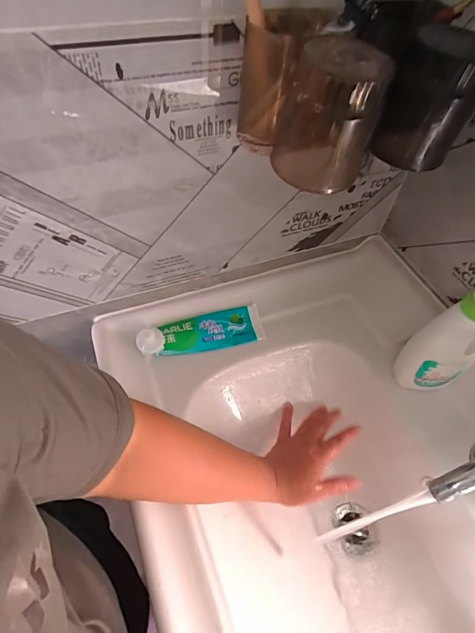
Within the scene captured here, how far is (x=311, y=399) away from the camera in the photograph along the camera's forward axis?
0.57 m

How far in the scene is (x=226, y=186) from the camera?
1.405ft

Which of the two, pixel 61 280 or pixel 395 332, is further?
pixel 395 332

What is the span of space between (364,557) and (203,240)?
0.47 metres

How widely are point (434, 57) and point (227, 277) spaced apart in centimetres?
34.9

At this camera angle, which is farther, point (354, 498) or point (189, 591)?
point (354, 498)

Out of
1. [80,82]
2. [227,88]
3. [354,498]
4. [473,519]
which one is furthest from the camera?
[354,498]

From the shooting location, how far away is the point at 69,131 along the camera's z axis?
0.32 metres

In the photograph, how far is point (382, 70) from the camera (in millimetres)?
263

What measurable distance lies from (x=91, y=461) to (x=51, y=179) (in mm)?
256

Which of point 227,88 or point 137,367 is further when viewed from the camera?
point 137,367

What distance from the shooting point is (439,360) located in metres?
0.45

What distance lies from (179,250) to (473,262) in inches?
14.78

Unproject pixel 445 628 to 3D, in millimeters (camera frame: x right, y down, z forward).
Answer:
(239, 358, 428)

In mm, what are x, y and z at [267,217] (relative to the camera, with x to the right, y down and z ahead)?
(40, -130, 491)

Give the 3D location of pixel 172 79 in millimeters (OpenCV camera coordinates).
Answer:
(-55, -203, 320)

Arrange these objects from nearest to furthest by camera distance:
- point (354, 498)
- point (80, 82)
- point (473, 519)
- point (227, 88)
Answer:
point (80, 82), point (227, 88), point (473, 519), point (354, 498)

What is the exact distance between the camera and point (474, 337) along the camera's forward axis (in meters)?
0.42

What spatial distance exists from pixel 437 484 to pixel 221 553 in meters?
0.26

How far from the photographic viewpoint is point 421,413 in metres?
0.52

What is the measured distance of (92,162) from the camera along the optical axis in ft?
1.15

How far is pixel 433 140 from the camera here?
1.093 feet

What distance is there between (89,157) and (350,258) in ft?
1.37
